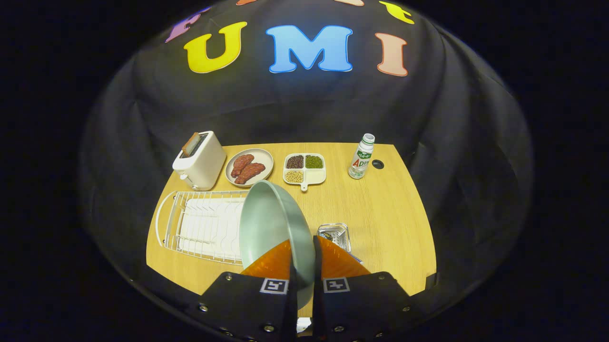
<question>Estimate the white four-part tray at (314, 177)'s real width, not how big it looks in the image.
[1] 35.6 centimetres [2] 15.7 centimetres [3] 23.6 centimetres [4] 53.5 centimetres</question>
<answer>[2] 15.7 centimetres</answer>
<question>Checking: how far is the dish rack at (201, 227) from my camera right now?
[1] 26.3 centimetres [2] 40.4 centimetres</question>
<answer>[2] 40.4 centimetres</answer>
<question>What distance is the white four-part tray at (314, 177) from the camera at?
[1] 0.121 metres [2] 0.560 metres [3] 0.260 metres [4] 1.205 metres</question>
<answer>[2] 0.560 metres</answer>
